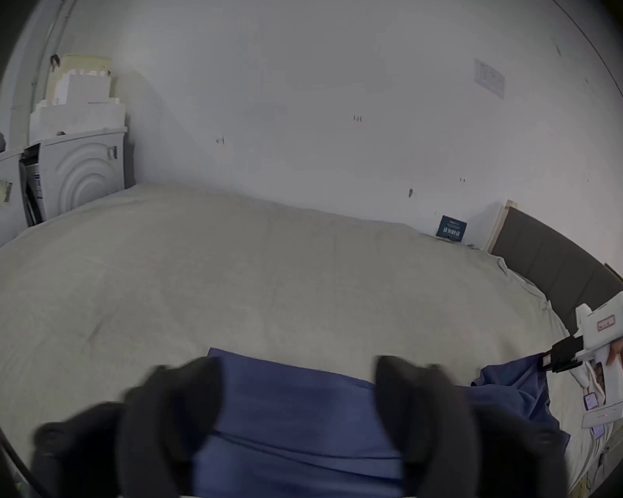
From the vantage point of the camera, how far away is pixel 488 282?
2.085ft

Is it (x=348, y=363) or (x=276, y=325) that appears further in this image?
(x=276, y=325)

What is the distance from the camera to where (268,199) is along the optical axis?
1083 mm

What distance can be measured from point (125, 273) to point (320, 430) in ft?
1.498

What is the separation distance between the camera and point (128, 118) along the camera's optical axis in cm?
89.4

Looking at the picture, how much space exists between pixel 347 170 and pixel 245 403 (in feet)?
3.268

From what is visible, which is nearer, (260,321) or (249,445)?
(249,445)

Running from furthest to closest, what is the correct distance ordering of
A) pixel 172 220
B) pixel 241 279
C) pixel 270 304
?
pixel 172 220 → pixel 241 279 → pixel 270 304

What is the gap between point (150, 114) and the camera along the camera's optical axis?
89.7 centimetres

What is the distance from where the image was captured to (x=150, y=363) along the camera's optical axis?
0.220 metres

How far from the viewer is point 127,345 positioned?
22.8cm

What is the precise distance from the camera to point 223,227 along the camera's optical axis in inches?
25.06

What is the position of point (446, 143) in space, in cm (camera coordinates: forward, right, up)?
(89.5, 66.8, 52.7)

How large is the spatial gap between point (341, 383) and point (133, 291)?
0.391m

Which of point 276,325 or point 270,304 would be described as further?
point 270,304

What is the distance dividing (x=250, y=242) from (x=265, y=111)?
28.15 inches

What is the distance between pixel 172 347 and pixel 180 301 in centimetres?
10.1

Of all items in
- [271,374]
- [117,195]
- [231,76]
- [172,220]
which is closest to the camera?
[271,374]

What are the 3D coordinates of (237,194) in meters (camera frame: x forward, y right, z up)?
(1.013, -0.355, 0.265)

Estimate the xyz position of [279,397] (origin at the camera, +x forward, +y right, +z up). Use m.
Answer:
(0.233, -0.038, -0.184)

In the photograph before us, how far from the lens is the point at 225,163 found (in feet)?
3.344

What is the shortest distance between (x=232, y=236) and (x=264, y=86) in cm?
77.8

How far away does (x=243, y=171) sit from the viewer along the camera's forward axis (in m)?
1.033
